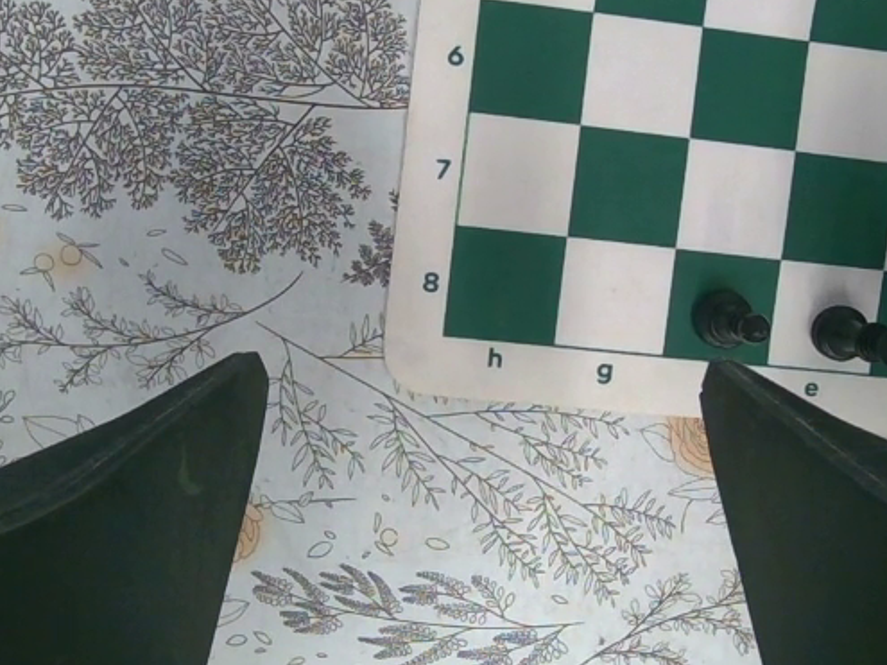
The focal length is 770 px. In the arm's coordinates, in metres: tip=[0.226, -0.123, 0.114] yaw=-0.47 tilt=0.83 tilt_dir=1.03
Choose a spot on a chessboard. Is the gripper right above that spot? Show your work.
Chessboard: pixel (787, 51)
Where the gripper would land: (467, 319)
Offset right in the picture ≈ 0.108 m
Offset up in the picture ≈ 0.091 m
Picture right, in the arm's axes = (cos(yaw), sin(yaw)) = (cos(-0.47), sin(-0.47)) = (0.892, -0.453)
Picture up, in the arm's axes = (-sin(yaw), cos(yaw)) = (0.453, 0.892)
Move = offset right · picture right + offset up · picture up = 0.108 · (0.892, -0.453) + 0.091 · (0.453, 0.892) = (0.138, 0.032) m
Target = tip + move = (0.226, -0.123) + (0.138, 0.032) = (0.364, -0.091) m
Length of the move = √(0.138² + 0.032²) = 0.142 m
Lined up (within 0.02 m)? 0.142 ≥ 0.02, so no
